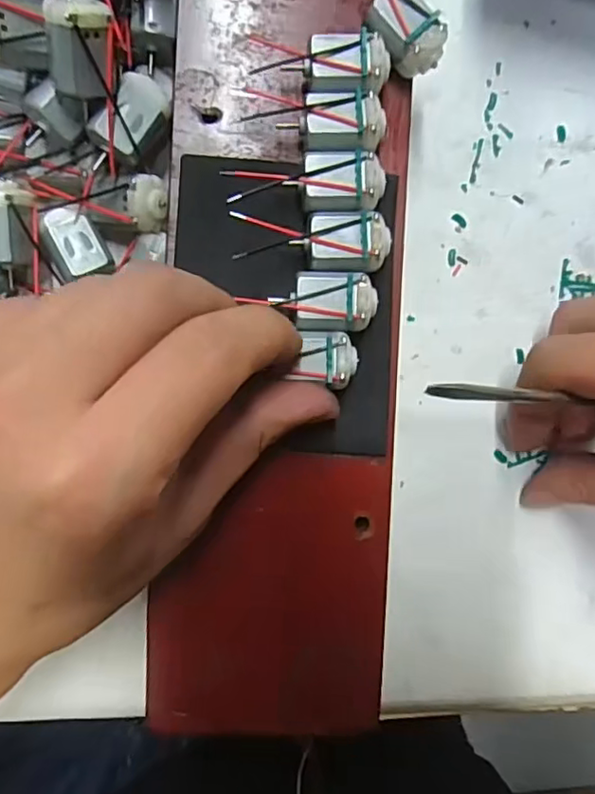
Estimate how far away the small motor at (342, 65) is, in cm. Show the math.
Edges: (281, 66), (390, 69)
Real size: about 3.7 cm
Size in pixels = sqrt((390 - 281)^2 + (69 - 66)^2) = 109 px
Focal length: about 590 px
Distance from the camera = focal length * real size / size in pixels = 590 * 3.7 / 109 = 20.0 cm
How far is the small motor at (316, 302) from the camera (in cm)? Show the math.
Edges: (268, 300), (378, 303)
Real size: about 3.7 cm
Size in pixels = sqrt((378 - 268)^2 + (303 - 300)^2) = 110 px
Distance from the camera = focal length * real size / size in pixels = 590 * 3.7 / 110 = 19.8 cm
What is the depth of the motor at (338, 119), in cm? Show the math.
Edges: (299, 122), (386, 122)
Real size: about 3.0 cm
Size in pixels = 386 - 299 = 87 px
Distance from the camera = focal length * real size / size in pixels = 590 * 3.0 / 87 = 20.3 cm
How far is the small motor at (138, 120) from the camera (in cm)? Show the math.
Edges: (154, 79), (104, 149)
Real size: about 2.9 cm
Size in pixels = sqrt((154 - 104)^2 + (149 - 79)^2) = 86 px
Distance from the camera = focal length * real size / size in pixels = 590 * 2.9 / 86 = 19.9 cm
